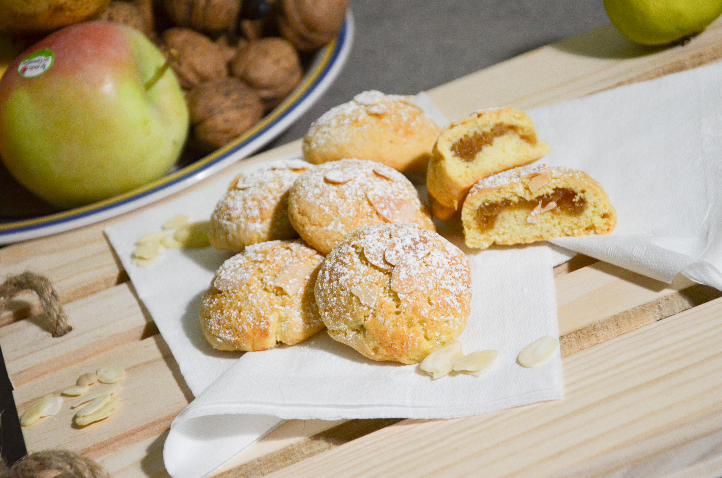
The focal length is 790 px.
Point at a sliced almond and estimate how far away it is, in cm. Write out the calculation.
Pixel: (391, 205)
Edge pixels: (367, 190), (415, 219)
Size in the image = √((415 − 367)² + (219 − 190)²) = 56 px
True size ≈ 2.2 cm
Depth = focal length × true size / size in the image = 790 × 2.2 / 56 = 31.0 cm
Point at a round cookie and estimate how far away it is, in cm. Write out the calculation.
Pixel: (395, 292)
Edge pixels: (315, 290), (470, 293)
Size in the image = √((470 − 315)² + (293 − 290)²) = 155 px
True size ≈ 5.3 cm
Depth = focal length × true size / size in the image = 790 × 5.3 / 155 = 27.0 cm
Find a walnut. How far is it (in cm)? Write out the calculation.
Pixel: (222, 111)
Edge pixels: (193, 130), (254, 91)
Size in the image = √((254 − 193)² + (130 − 91)²) = 72 px
True size ≈ 4.0 cm
Depth = focal length × true size / size in the image = 790 × 4.0 / 72 = 43.9 cm
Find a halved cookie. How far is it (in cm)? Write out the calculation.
Pixel: (535, 206)
Edge pixels: (461, 212), (608, 201)
Size in the image = √((608 − 461)² + (212 − 201)²) = 147 px
True size ≈ 5.7 cm
Depth = focal length × true size / size in the image = 790 × 5.7 / 147 = 30.6 cm
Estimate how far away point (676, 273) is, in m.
0.275
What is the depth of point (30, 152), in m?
0.384
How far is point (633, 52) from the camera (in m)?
0.415
